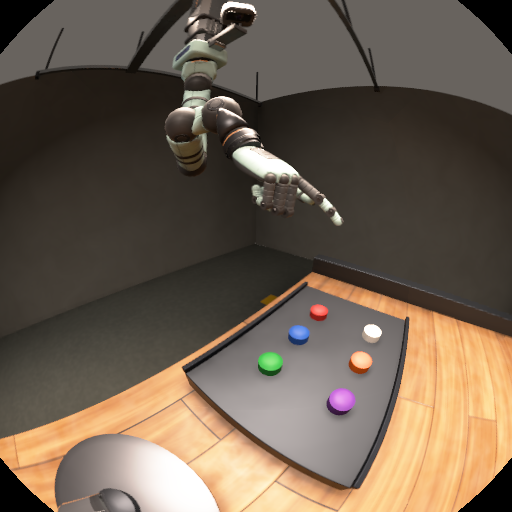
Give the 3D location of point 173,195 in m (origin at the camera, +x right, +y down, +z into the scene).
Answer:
(-0.971, -0.712, 2.097)

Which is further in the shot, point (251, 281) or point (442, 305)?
point (251, 281)

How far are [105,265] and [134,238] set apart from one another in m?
0.446

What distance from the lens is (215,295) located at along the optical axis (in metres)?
1.902

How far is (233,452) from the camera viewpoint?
17.2 centimetres

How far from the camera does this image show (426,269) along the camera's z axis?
5.649 ft

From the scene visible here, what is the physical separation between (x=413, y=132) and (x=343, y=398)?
257.9cm

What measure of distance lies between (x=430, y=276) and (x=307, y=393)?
249.7 cm

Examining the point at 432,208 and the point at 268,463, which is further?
the point at 432,208

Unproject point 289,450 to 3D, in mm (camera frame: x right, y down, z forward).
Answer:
(41, 237, 153)

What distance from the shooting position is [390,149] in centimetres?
165.5

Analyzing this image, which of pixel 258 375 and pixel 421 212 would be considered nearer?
pixel 258 375

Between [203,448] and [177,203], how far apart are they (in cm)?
235.4

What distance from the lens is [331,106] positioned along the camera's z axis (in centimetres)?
190.7

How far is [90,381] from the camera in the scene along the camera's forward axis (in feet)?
2.523

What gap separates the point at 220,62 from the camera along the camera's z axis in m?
0.500

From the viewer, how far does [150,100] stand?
1.453m

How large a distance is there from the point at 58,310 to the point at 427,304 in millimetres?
2775

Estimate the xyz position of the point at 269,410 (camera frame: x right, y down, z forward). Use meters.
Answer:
(0.019, 0.213, 0.212)

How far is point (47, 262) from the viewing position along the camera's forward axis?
1121 mm

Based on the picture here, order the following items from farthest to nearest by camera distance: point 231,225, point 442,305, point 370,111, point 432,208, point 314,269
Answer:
point 231,225
point 370,111
point 432,208
point 314,269
point 442,305

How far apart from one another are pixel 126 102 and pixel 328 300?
2.426 m

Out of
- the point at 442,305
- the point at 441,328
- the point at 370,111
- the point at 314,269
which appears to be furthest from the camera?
the point at 370,111
